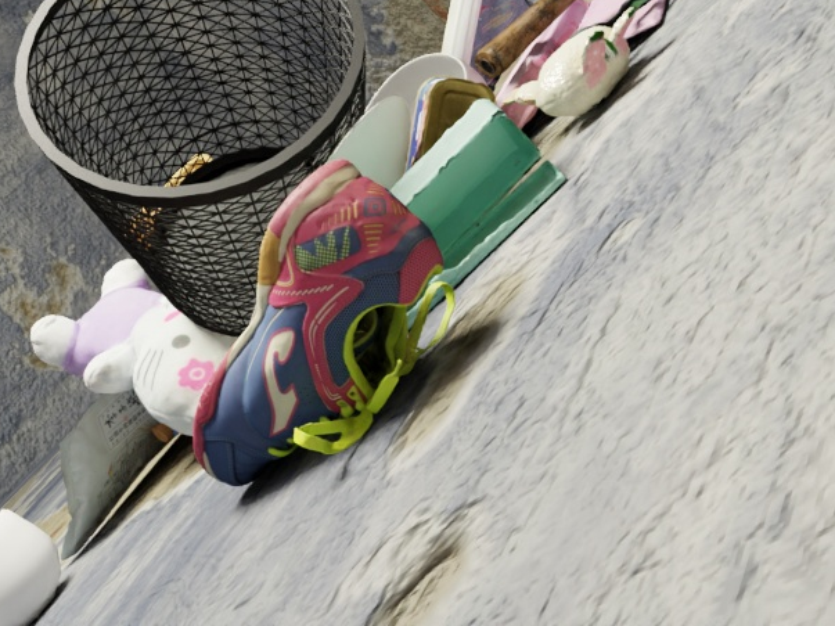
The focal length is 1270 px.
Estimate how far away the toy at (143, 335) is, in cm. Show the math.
Opposite edges: (32, 325), (194, 420)
Actual size ≈ 14.8 cm
Size in the image = √((194 - 32)² + (420 - 325)²) = 188 px
Distance from the camera = focal length × actual size / size in the image = 1270 × 14.8 / 188 = 100.0 cm
